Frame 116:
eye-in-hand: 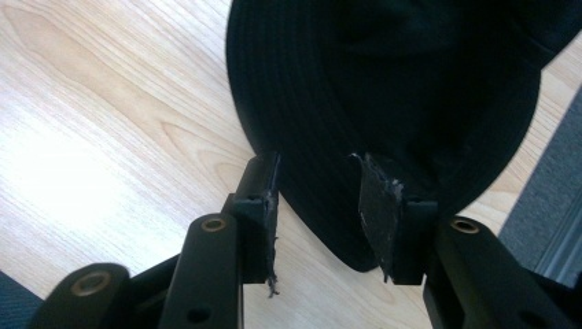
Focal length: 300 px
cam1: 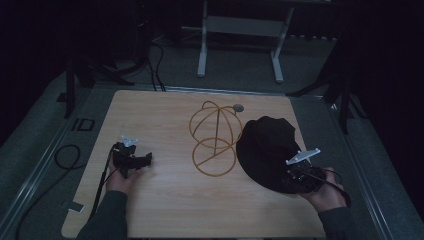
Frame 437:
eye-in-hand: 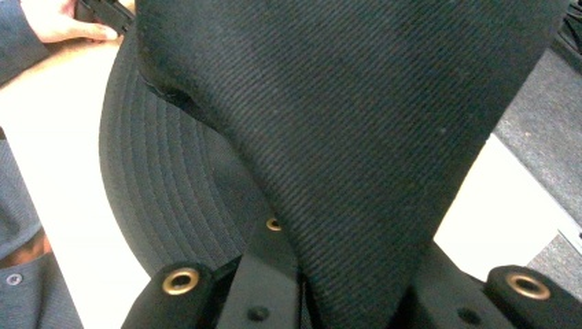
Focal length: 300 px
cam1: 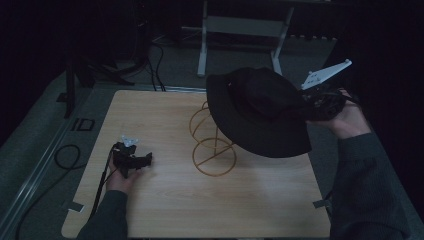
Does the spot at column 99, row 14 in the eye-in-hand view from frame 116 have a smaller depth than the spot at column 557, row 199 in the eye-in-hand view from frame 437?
yes
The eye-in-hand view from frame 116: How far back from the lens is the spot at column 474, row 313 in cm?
5.1
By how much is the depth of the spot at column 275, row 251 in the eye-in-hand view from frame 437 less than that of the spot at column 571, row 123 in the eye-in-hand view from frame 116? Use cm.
88.5
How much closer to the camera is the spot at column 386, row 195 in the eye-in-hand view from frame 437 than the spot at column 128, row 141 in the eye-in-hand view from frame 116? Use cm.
13.4
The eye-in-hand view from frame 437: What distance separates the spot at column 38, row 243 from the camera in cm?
37.9
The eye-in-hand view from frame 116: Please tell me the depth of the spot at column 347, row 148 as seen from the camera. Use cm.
19.3
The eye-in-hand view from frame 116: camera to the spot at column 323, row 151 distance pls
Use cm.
19.7
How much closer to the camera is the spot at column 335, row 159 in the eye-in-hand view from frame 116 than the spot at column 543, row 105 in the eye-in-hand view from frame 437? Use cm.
108.8
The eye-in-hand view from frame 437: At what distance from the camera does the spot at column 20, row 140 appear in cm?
40.7
